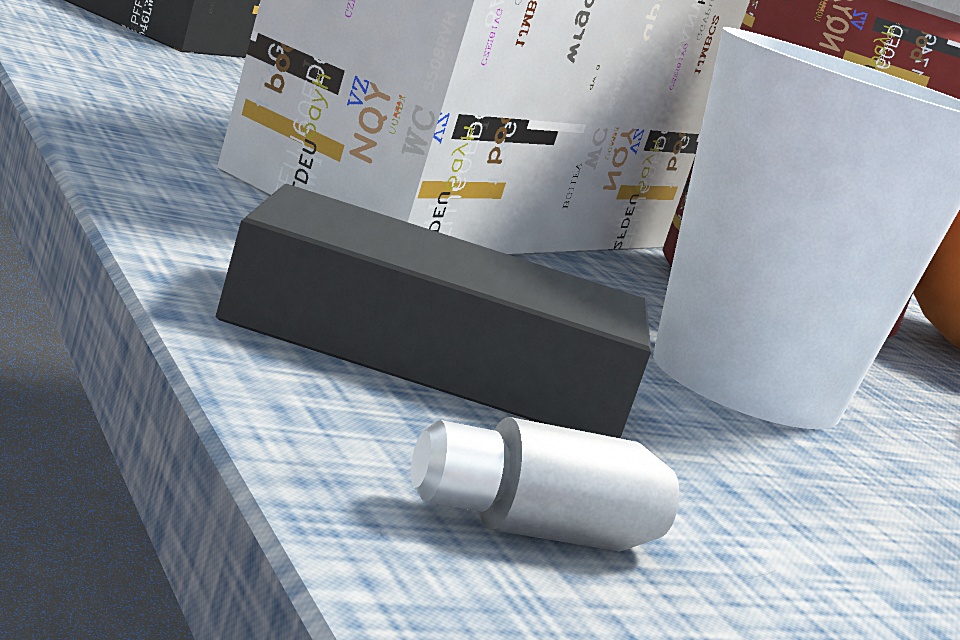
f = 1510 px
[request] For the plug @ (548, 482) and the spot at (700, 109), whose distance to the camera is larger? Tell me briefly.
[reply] That would be the spot at (700, 109).
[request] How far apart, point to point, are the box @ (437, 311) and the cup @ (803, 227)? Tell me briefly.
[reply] 0.092 m
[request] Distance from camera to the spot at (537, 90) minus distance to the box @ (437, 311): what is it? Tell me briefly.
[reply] 0.109 m behind.
